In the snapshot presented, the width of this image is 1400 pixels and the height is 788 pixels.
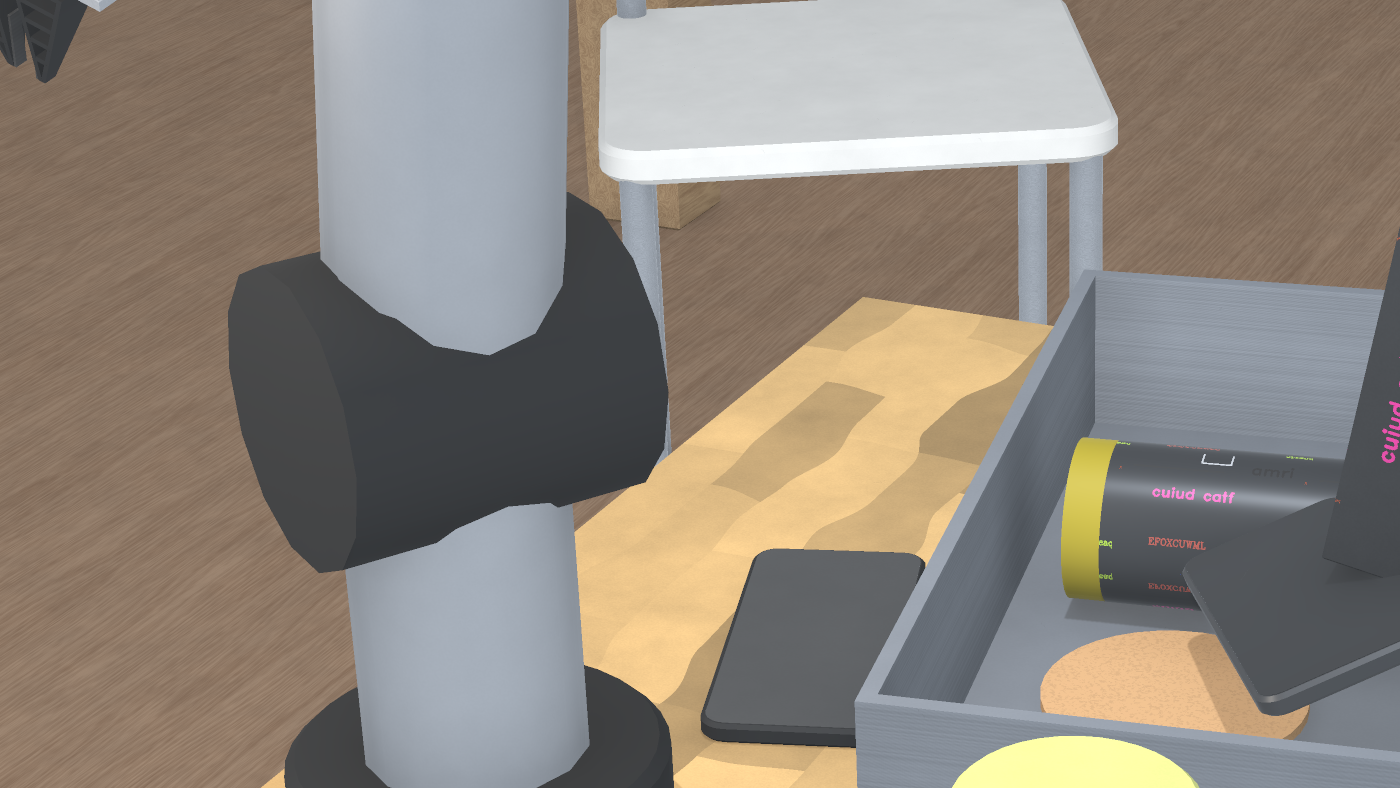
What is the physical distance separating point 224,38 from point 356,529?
3.62 metres

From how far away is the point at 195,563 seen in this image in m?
2.96

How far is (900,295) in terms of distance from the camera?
11.478ft

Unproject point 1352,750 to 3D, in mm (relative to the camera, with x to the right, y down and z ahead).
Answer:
(210, 115, 1003)

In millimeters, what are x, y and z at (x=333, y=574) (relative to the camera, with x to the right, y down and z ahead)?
(-345, 170, 2930)

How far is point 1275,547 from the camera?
117.2cm

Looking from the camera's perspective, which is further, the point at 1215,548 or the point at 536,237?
the point at 1215,548

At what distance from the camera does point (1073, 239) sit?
8.677 feet

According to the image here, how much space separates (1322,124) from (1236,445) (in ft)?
8.71

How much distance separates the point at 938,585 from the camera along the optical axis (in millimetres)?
1129

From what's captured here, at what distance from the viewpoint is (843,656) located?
1215 millimetres

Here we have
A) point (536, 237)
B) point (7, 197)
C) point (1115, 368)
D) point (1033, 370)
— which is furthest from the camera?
point (7, 197)

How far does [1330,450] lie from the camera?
4.519ft

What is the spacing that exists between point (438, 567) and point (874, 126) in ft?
5.34

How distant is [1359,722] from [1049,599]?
0.15 m

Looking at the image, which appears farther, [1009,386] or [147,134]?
[147,134]

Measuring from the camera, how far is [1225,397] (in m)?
1.39
